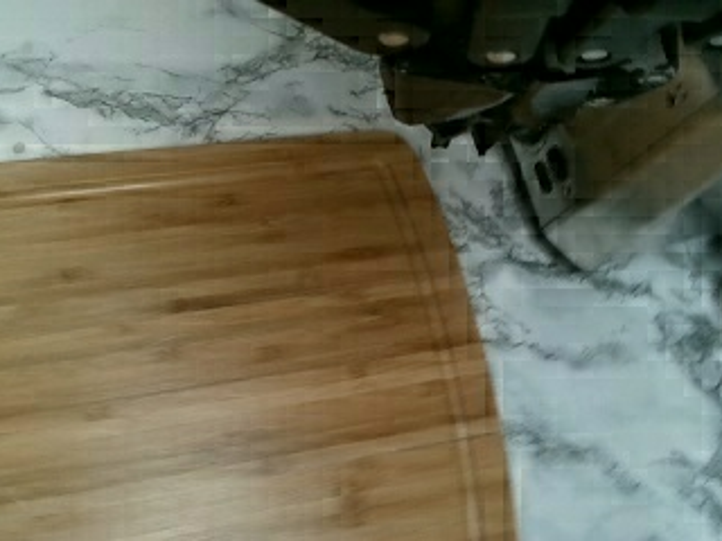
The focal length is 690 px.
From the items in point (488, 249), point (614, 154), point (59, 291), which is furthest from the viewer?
point (488, 249)

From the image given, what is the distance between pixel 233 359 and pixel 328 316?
51 mm

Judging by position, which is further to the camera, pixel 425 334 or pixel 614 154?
pixel 425 334

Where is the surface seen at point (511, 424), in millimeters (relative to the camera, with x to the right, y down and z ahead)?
(78, 81, 367)

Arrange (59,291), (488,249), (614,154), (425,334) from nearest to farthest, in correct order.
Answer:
(614,154) < (59,291) < (425,334) < (488,249)

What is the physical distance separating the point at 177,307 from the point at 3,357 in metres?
0.079

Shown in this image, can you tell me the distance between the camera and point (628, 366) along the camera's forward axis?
15.25 inches

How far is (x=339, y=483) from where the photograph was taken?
0.325m

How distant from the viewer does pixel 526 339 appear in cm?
38.1

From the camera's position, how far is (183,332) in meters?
0.330

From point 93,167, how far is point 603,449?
300mm

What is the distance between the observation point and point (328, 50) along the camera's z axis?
1.342ft

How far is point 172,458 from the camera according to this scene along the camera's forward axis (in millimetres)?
315

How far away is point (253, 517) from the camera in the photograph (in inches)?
12.38

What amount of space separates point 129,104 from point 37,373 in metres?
0.153

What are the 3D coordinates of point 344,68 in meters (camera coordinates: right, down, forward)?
(-0.010, -0.119, 0.408)

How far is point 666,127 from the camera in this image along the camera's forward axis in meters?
0.270

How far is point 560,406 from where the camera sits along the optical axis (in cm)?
37.4

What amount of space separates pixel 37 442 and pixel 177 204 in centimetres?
12.8

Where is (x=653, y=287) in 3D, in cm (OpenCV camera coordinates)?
(16.6, 1.0, 40.3)

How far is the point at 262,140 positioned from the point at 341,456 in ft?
0.547

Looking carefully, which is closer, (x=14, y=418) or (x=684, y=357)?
(x=14, y=418)

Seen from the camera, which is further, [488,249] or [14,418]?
[488,249]
